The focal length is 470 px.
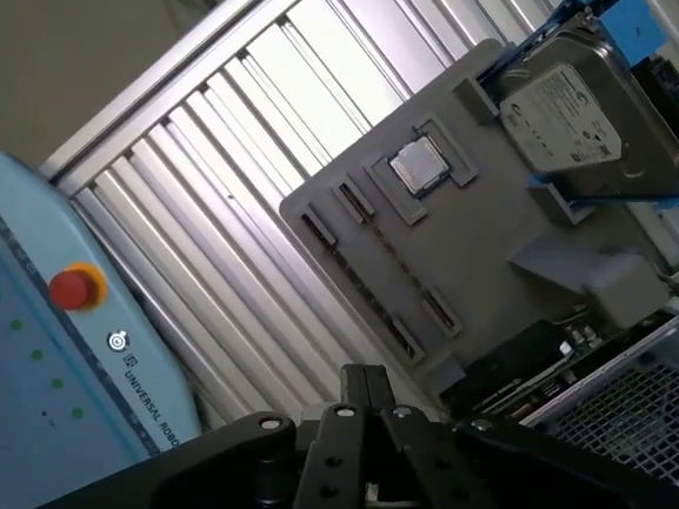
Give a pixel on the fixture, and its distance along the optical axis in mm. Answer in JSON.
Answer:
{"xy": [483, 235], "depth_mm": 357}

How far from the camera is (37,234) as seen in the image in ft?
1.106

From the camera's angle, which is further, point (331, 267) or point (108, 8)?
point (108, 8)

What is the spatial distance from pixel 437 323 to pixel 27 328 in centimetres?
31.9

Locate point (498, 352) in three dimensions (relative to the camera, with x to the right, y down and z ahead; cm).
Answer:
(11.5, 7.1, 33.9)

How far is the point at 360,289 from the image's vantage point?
36.5 centimetres

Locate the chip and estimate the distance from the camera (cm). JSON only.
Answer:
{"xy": [420, 168], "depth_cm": 34.0}

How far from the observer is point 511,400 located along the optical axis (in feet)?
0.982

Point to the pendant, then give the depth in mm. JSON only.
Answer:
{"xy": [24, 412], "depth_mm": 364}

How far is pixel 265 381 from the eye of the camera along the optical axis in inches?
15.23

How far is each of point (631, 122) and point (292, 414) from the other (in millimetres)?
315

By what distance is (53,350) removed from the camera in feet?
1.166

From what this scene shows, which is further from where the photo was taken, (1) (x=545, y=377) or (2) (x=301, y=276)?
(2) (x=301, y=276)

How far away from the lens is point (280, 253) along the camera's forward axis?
372 millimetres

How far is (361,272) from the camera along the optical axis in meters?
0.362

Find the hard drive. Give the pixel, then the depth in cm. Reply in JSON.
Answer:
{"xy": [565, 111], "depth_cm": 25.6}

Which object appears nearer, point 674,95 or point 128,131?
point 674,95

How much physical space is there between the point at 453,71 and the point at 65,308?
0.330 metres

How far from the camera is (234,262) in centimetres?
37.3

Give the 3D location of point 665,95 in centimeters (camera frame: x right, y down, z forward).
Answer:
(14.1, -6.9, 20.1)

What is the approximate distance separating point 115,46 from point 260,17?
3.014 feet
